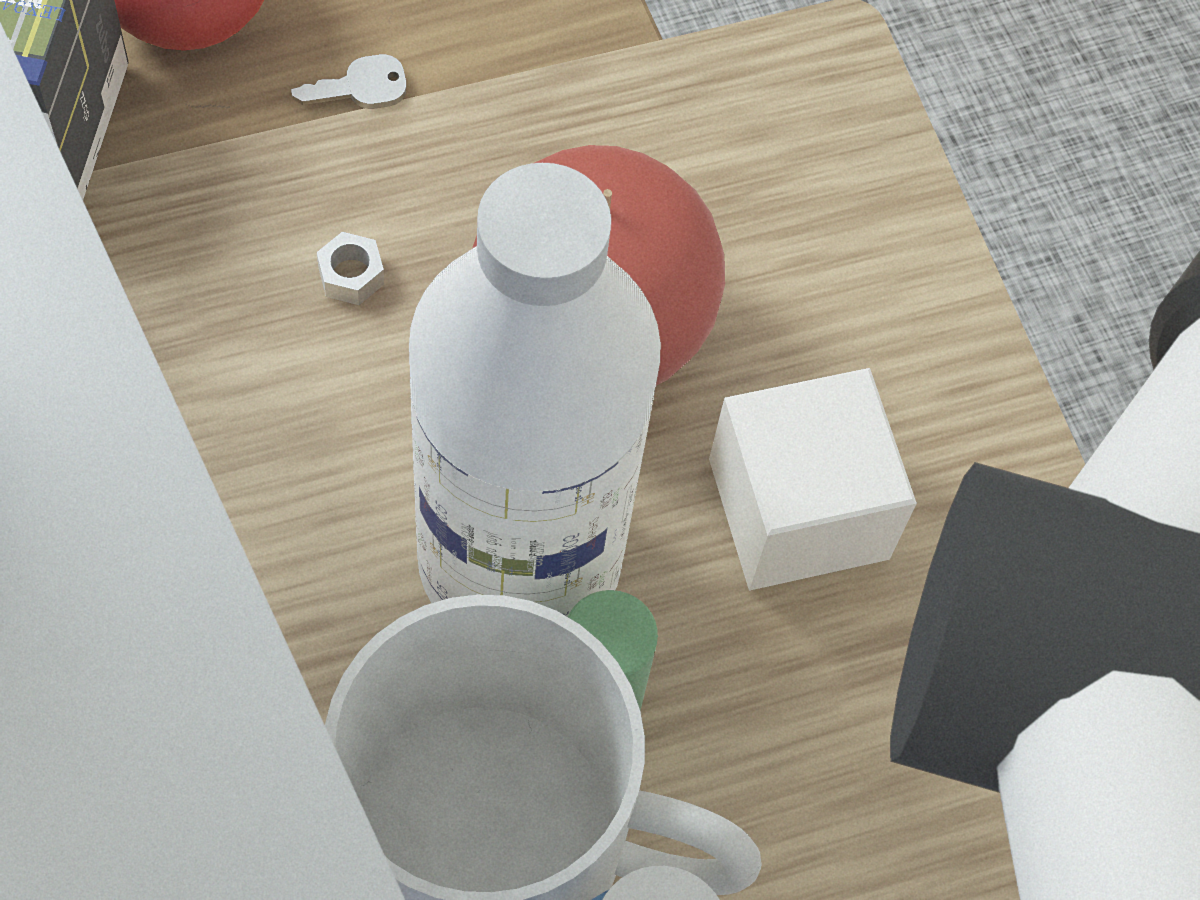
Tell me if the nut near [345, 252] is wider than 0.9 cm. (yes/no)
Yes.
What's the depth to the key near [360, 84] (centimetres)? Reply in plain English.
The camera's distance to the key near [360, 84] comes out to 72.7 cm.
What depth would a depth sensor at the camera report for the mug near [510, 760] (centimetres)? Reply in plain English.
Seen from the camera, the mug near [510, 760] lies at a depth of 62.9 cm.
